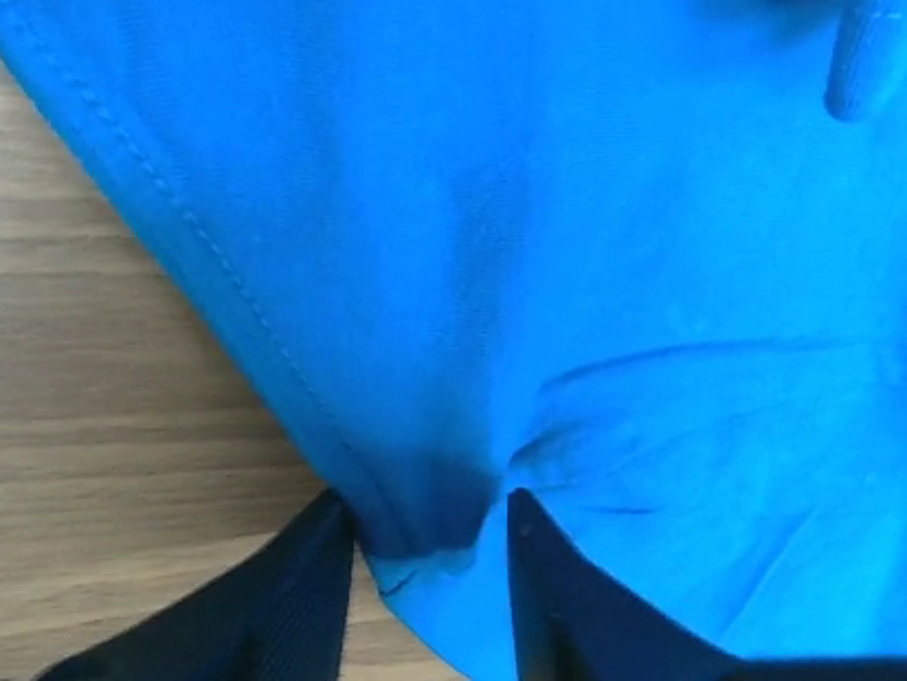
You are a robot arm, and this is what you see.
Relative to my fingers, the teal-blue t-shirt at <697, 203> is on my right.
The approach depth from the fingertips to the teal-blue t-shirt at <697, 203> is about one inch.
